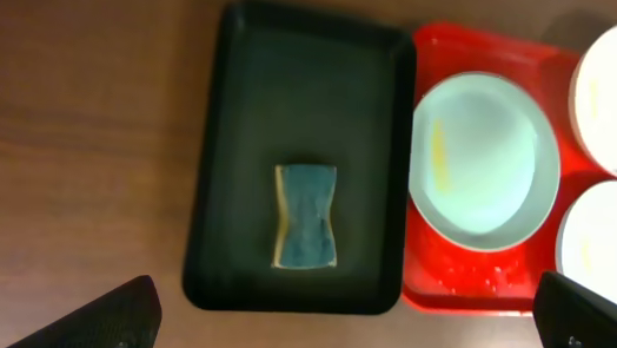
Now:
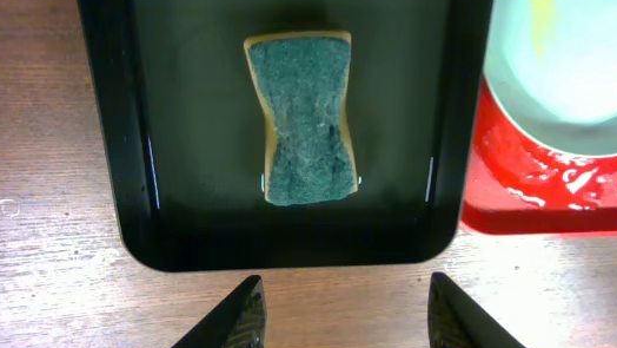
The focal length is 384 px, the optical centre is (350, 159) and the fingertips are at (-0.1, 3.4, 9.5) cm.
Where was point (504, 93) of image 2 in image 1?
[425, 209]
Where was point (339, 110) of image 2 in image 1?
[328, 209]
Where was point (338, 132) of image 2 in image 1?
[326, 223]
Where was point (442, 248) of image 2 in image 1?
[392, 304]
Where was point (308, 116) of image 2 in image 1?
[310, 210]
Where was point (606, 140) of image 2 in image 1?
[492, 241]
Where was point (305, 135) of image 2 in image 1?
[307, 221]
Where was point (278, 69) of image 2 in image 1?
[296, 179]
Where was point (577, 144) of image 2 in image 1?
[474, 243]
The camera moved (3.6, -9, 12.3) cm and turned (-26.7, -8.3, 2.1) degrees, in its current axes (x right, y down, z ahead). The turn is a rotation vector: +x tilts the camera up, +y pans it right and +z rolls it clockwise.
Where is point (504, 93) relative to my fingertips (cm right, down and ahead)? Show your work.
Match in image 1: (425, 209)
Lens distortion: small
With the camera's turn undone = (425, 209) rotated by (26.7, 8.3, -2.1) degrees = (490, 18)
Parallax in y = 18 - 93 = -75 px
Pixels from centre = 18 - 159 = -141 px
Depth = (focal length * move down - pixels from centre * move ahead) / parallax = (384 * (-9) - (-141) * 12.3) / (-75) = (-3456 - (-1734.3)) / (-75) = -1721.7 / (-75) = 23.0 cm
Right of the camera: about 9.4 cm
Down from the camera: about -3.9 cm
Offset = (right, down, depth) - fingertips = (9.4, -3.9, 23.0) - (-0.1, 3.4, 9.5) = (9.5, -7.3, 13.5) cm
Between the fingers? no
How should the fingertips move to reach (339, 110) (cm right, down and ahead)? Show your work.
Match in image 1: (328, 209)
Lens distortion: small
With the camera's turn undone = (328, 209) rotated by (26.7, 8.3, -2.1) degrees = (384, 24)
Parallax in y = 24 - 110 = -86 px
Pixels from centre = 24 - 159 = -135 px
Depth = (focal length * move down - pixels from centre * move ahead) / parallax = (384 * (-9) - (-135) * 12.3) / (-86) = (-3456 - (-1660.5)) / (-86) = -1795.5 / (-86) = 20.9 cm
Right of the camera = (x - centre x) * depth / focal length = (339 - 350) * 20.9 / 384 = -0.6 cm
Down from the camera = (y - centre y) * depth / focal length = (110 - 159) * 20.9 / 384 = -2.7 cm
Offset = (right, down, depth) - fingertips = (-0.6, -2.7, 20.9) - (-0.1, 3.4, 9.5) = (-0.5, -6.1, 11.4) cm
Between the fingers? no
